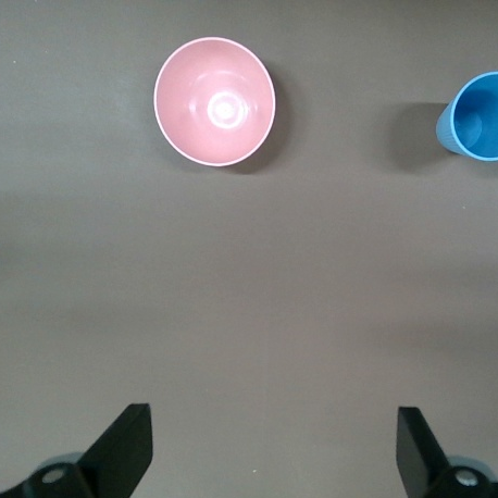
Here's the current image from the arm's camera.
Is the blue cup at column 488, row 122 still farther away than 25 centimetres along the line the tool tip is pointing? Return JSON.
Answer:
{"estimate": true}
Would the gripper still be short of the pink bowl at column 214, row 89 after advancing 60 centimetres in the direction it points? Return JSON.
Answer:
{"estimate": false}
Should the hand be moved left or right to match up with the pink bowl at column 214, row 89? Return JSON.
Answer:
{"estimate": "left"}
What lateral offset do the fingertips have to make up to be aligned with the blue cup at column 488, row 122? Measure in centimetres. Round it. Return JSON. Count right as positive.
Answer:
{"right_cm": 22}
Homework: in the wrist camera image, how far above or below the gripper axis is the pink bowl at column 214, row 89? Measure in centimetres. Round it. Return JSON. Count down as positive.
Answer:
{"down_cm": -22}
